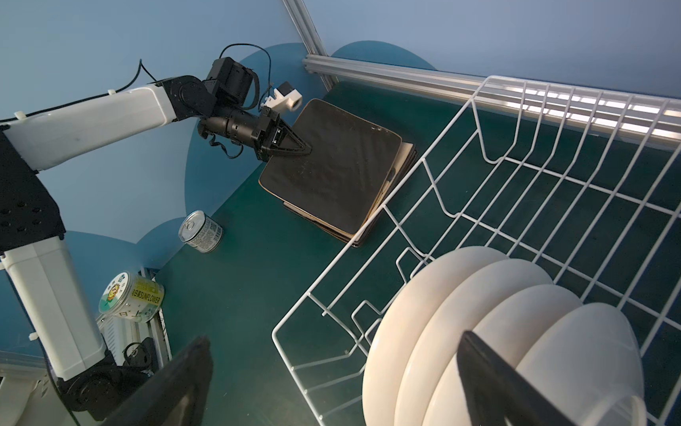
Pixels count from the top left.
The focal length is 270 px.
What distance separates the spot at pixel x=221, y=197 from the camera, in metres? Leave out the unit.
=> 0.767
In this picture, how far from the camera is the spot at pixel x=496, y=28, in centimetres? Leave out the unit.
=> 39.2
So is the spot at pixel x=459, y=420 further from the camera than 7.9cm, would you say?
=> yes
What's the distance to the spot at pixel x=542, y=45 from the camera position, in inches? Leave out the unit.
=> 14.6
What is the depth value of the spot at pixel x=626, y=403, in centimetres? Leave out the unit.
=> 18.6
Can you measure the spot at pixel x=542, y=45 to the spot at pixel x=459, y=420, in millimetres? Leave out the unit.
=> 442
